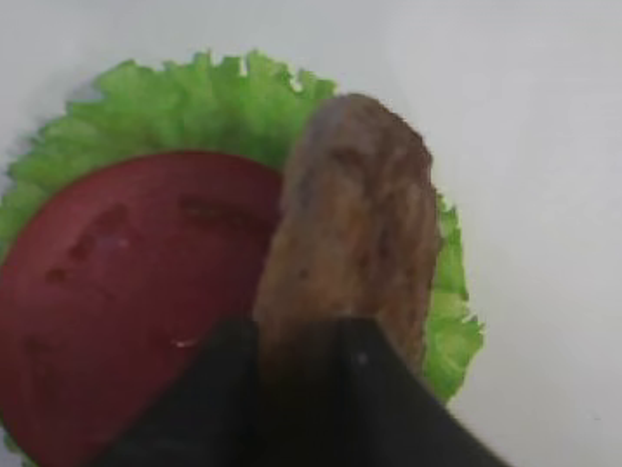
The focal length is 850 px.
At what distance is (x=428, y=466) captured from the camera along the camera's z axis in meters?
0.079

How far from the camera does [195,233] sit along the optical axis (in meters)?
0.184

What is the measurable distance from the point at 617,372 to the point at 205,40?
136 millimetres

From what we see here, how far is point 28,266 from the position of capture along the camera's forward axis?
18.4 cm

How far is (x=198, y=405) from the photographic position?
9.2 cm

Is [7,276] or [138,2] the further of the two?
[138,2]

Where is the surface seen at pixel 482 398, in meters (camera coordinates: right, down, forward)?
(0.044, 0.042, 0.220)

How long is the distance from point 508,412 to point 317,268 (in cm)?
11.2

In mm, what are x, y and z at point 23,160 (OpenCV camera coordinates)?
(-68, -17, 200)

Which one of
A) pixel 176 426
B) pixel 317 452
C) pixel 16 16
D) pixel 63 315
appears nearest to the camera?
pixel 176 426

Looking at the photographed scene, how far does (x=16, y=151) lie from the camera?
21.2 centimetres

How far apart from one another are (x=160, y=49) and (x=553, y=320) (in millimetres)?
122

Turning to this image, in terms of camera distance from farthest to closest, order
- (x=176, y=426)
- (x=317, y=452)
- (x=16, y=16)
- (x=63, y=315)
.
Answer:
(x=16, y=16)
(x=63, y=315)
(x=317, y=452)
(x=176, y=426)

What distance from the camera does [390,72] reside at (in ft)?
0.713

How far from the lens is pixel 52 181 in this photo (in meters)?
0.195

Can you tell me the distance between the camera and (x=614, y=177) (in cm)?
22.1

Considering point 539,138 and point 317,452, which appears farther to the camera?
point 539,138

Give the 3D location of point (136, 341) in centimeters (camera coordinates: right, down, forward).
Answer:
(-3.8, 2.3, 18.3)

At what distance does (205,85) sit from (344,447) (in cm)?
11.1

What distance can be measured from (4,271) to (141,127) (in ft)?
0.143

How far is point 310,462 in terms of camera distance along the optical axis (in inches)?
4.93

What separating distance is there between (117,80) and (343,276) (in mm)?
91

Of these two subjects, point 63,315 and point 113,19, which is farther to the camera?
point 113,19
